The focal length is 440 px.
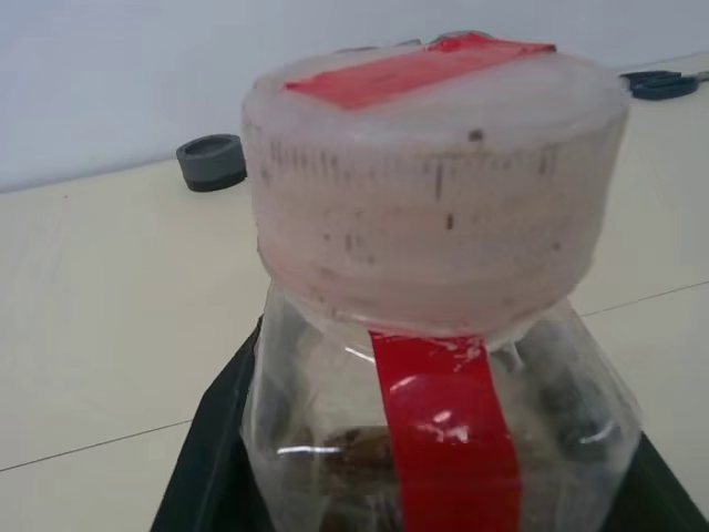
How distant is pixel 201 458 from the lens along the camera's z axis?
0.06m

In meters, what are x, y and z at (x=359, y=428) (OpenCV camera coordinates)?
(0.001, 0.029, 0.079)

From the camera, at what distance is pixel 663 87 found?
17.79 inches

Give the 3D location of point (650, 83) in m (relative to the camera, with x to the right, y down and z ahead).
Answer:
(0.322, -0.202, 0.461)

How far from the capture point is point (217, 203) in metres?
0.39

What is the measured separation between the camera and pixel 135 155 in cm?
50.8

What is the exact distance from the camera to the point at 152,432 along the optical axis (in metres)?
0.21

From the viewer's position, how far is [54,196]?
473 mm

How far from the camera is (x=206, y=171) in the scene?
41.6 cm

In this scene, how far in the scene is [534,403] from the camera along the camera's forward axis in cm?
10.1

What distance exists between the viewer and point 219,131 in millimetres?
489

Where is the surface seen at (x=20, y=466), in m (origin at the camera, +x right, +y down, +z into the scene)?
(-0.160, 0.094, 0.206)
